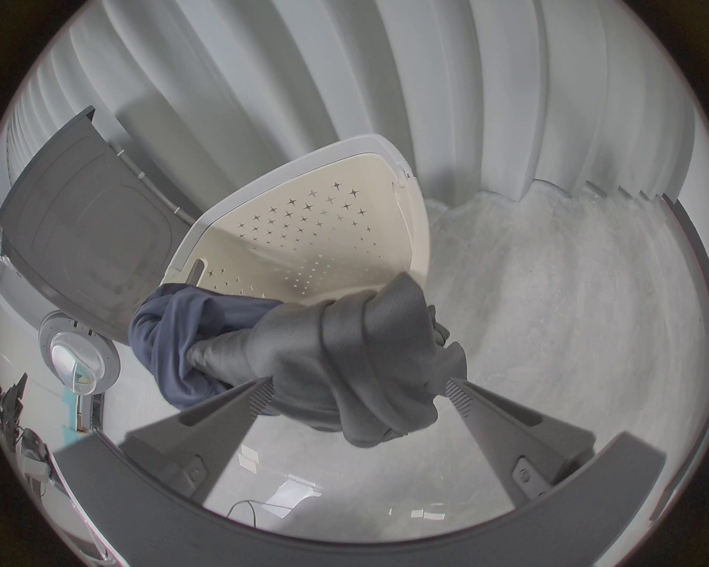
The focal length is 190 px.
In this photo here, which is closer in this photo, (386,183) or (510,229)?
(386,183)

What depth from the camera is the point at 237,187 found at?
48.9cm

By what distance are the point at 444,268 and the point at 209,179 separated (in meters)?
0.801

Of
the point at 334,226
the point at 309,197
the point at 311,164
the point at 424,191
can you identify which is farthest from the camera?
the point at 424,191

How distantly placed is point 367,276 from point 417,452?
41.0 centimetres

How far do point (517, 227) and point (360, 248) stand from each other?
0.480 meters

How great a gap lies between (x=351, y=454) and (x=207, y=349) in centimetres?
37.2

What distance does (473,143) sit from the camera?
378 millimetres

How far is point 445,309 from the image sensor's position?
0.420 m

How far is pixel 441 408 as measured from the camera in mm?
320

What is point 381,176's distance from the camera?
23.2 centimetres

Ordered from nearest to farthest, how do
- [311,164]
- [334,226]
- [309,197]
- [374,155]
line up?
[374,155]
[311,164]
[309,197]
[334,226]

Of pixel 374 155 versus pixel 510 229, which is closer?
pixel 374 155

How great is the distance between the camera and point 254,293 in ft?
1.389

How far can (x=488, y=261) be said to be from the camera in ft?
1.435

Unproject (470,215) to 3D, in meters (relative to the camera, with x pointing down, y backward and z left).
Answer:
(-0.215, -0.531, -0.363)

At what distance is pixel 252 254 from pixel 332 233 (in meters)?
0.190

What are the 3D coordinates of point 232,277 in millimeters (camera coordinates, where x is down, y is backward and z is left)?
(-12, -367, 264)

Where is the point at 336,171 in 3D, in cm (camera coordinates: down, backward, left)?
(-16.2, -25.2, 2.8)

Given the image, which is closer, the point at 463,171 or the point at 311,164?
the point at 311,164

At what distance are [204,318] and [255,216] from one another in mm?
204

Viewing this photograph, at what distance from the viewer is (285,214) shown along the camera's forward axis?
0.317m

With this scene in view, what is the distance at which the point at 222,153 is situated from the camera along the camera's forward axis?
40.0 cm
